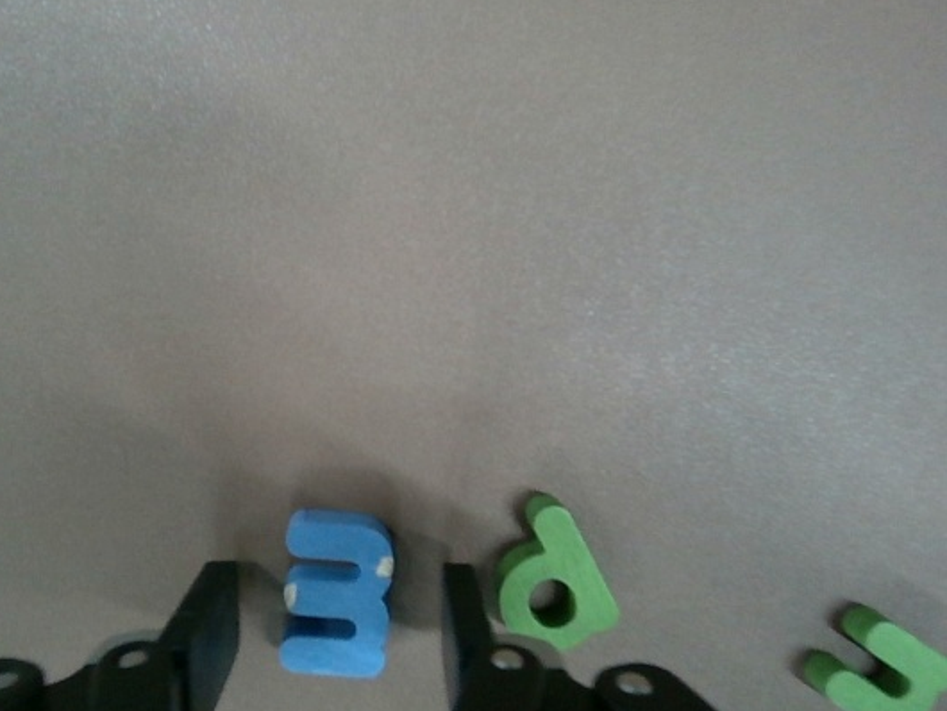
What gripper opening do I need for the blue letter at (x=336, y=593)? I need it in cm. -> 2.3
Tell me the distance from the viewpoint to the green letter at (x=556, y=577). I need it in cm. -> 15.2
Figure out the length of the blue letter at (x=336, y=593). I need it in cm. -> 3.7
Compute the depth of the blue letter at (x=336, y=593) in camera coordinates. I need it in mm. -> 151
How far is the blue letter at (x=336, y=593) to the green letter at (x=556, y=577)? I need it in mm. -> 48
